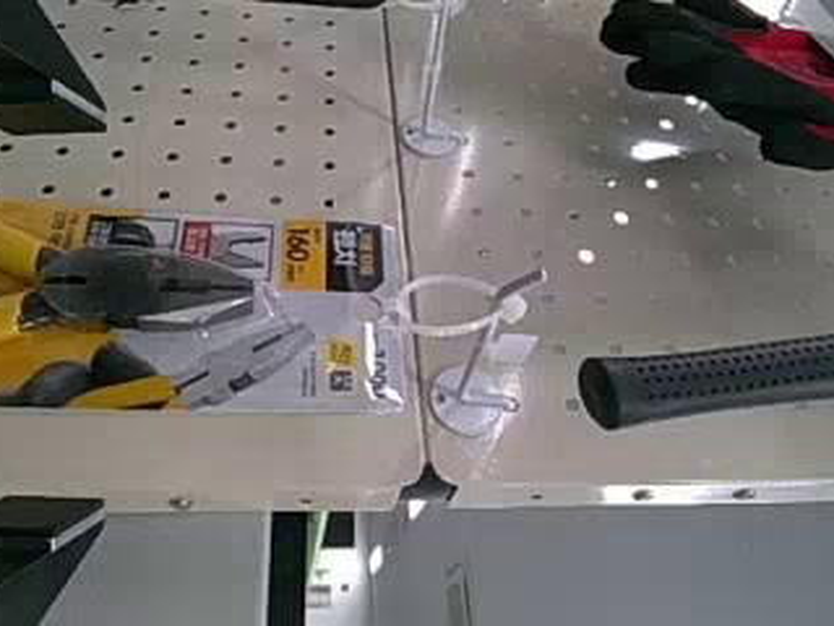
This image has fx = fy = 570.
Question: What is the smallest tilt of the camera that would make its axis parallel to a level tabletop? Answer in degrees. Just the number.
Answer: 56

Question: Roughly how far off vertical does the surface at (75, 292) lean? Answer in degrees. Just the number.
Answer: 83

